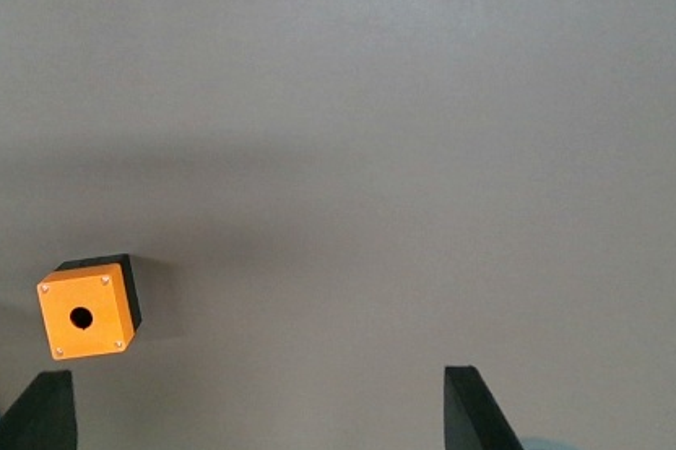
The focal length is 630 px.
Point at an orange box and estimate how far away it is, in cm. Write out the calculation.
Position in the image: (90, 299)
Opposite edges: (43, 315), (137, 299)
Size in the image = sqrt((137 - 43)^2 + (315 - 299)^2) = 95 px
Physical size ≈ 8.9 cm
Depth = focal length * physical size / size in the image = 630 * 8.9 / 95 = 59.0 cm
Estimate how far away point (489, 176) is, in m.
0.630
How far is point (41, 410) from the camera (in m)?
0.131
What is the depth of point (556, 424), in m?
0.672
